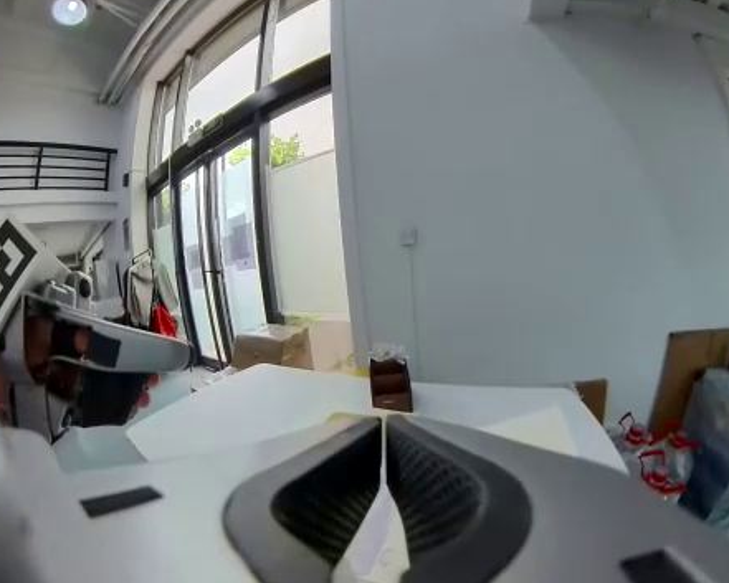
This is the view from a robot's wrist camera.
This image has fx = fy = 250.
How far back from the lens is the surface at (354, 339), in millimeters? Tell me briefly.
Looks like 1418 mm.
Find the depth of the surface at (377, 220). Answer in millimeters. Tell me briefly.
Around 1283 mm.
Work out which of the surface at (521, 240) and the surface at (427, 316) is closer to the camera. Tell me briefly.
That's the surface at (521, 240).
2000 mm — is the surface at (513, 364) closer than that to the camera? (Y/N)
Y
